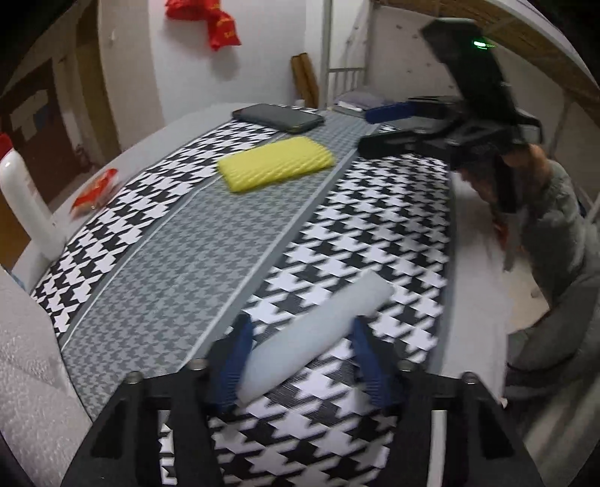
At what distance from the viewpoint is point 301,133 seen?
295mm

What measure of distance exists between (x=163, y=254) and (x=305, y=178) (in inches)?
5.86

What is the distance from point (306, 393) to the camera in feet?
0.345

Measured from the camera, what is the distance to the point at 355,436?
90mm

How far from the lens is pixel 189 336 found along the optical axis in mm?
121

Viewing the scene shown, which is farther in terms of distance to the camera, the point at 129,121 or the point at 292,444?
the point at 129,121

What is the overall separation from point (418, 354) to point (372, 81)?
231.8 cm

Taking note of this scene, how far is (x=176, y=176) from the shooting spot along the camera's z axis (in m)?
0.228

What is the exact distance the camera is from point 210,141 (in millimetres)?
288

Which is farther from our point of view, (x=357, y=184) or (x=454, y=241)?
(x=357, y=184)

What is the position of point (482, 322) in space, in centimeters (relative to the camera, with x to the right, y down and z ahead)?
(13.1, 4.5, 12.6)

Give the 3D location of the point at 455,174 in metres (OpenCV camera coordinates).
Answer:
(0.214, -0.120, 0.253)

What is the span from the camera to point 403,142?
12.5cm

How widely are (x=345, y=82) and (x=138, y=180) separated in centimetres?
170.2

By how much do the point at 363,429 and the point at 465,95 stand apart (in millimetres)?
258

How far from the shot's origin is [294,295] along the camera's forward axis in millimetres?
141

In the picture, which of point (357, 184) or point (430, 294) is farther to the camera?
point (357, 184)

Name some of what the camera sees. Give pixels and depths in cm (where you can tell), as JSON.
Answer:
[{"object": "houndstooth mat", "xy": [158, 270], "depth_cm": 14.9}, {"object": "yellow foam net sleeve", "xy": [276, 162]}]
